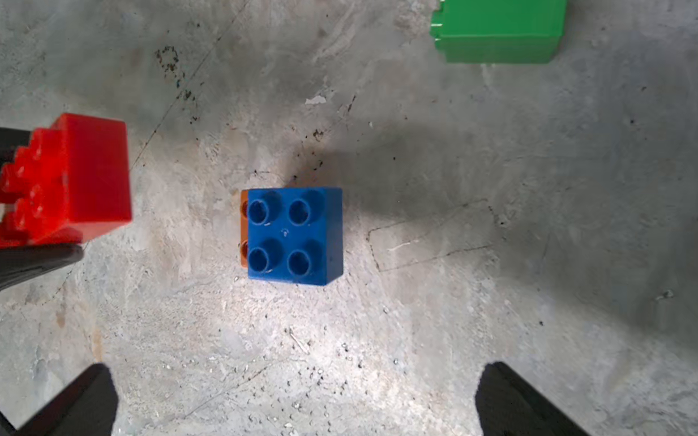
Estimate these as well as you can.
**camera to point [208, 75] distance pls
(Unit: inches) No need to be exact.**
8 inches

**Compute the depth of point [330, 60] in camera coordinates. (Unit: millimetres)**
191 millimetres

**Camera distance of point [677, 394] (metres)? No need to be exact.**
0.16 metres

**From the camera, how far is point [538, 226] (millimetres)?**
171 millimetres

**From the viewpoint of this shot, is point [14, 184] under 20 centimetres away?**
Yes

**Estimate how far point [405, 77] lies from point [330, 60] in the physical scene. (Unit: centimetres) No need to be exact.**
4 centimetres

